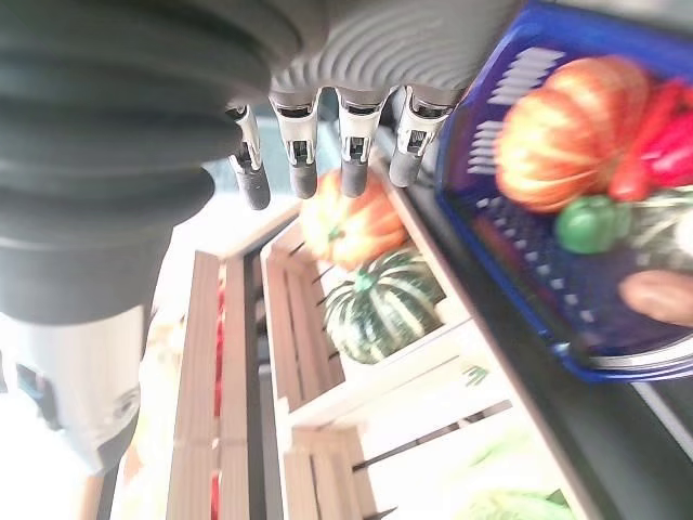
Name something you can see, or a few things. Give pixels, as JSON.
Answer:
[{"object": "orange pumpkin", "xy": [340, 228]}]

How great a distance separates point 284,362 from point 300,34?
0.663m

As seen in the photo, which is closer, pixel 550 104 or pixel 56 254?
pixel 56 254

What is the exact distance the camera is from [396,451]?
0.599 metres

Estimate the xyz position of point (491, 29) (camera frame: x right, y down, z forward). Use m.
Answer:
(0.036, -0.054, 0.077)

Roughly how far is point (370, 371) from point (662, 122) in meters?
0.530

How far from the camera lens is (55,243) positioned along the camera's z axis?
0.060 m

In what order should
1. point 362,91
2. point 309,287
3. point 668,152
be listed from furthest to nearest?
point 309,287
point 668,152
point 362,91

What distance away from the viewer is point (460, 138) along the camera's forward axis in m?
0.629

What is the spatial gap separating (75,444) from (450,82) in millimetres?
127

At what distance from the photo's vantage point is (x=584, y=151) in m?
0.504

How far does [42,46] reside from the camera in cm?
3.9

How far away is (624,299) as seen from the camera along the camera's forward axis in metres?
0.490

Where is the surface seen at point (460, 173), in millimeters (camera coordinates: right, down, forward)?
(253, -196, 674)

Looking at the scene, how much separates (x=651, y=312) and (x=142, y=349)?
23.84 inches

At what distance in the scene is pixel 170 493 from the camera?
0.483m

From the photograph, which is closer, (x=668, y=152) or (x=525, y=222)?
(x=668, y=152)

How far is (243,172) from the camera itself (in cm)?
15.6
